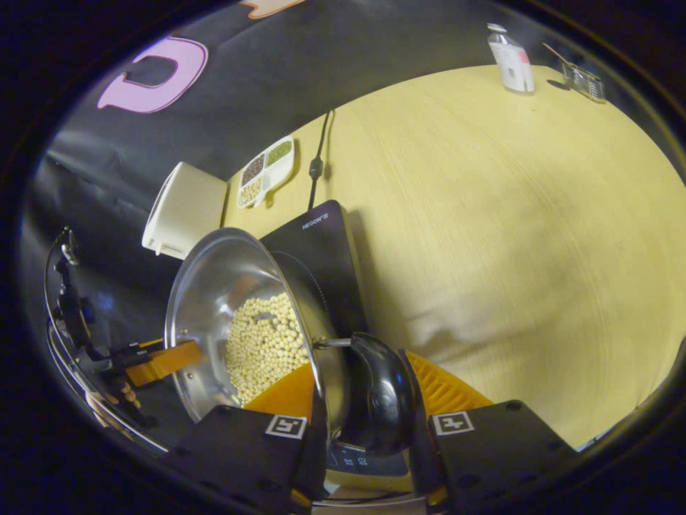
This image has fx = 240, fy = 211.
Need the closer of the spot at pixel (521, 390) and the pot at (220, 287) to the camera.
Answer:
The spot at pixel (521, 390).
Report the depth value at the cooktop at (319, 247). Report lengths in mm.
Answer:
225 mm.
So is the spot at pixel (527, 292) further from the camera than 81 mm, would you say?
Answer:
Yes.
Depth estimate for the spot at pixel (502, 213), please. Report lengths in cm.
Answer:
18.7 cm.
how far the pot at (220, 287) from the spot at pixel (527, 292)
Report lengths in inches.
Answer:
13.0 in.
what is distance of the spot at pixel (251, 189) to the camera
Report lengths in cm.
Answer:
41.2 cm.
